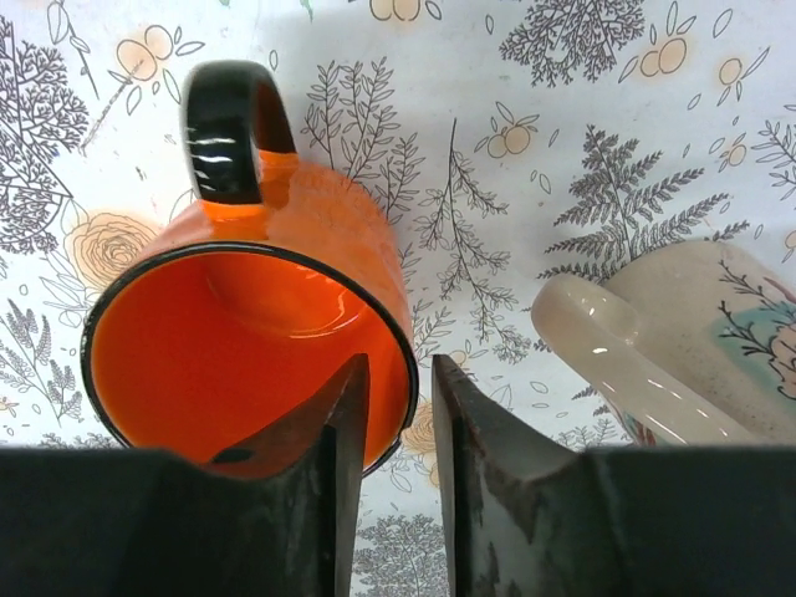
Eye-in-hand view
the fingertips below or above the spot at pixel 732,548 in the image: above
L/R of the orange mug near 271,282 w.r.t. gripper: left
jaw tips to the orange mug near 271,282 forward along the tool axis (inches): 1.9
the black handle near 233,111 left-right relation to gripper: left
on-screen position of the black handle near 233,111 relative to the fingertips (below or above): above
